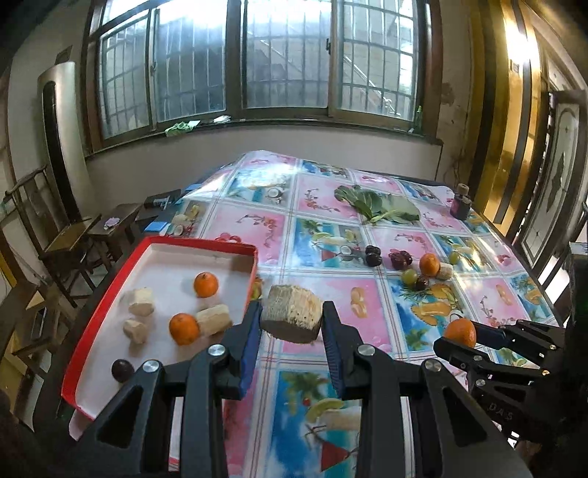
Camera-wise, the spot at (377,238) or the spot at (234,127), which is closer? -> spot at (377,238)
At what distance from the camera does the spot at (265,95) appear? Report lengths in inches. Roughly is fine. Leave out the unit. -> 49
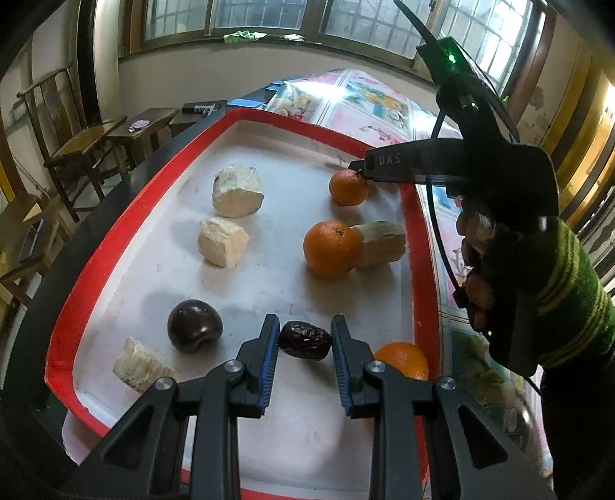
Camera-wise, the spot at (486,315) or the spot at (289,229), which is closer? -> spot at (486,315)
At what distance from the camera does the spot at (175,319) appear? Report lengths in inches. Roughly is fine. Leave out the unit. -> 4
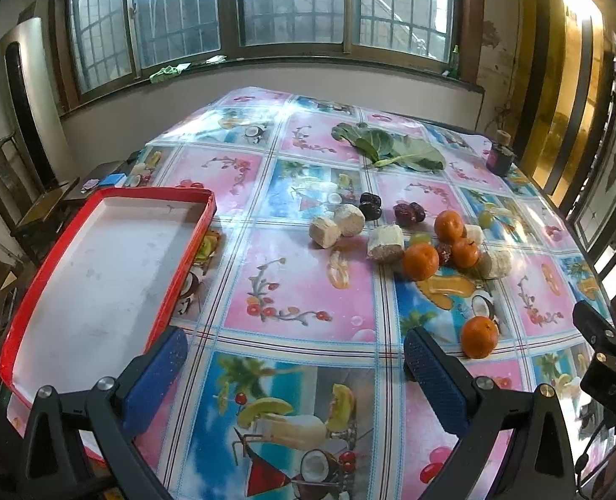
Camera-wise, the spot at (360,277) or the spot at (254,150), which is closer? -> spot at (360,277)
At what distance from the camera does the spot at (260,251) appear? Report lengths in inches. Roughly is fine. Leave out the unit. -> 10
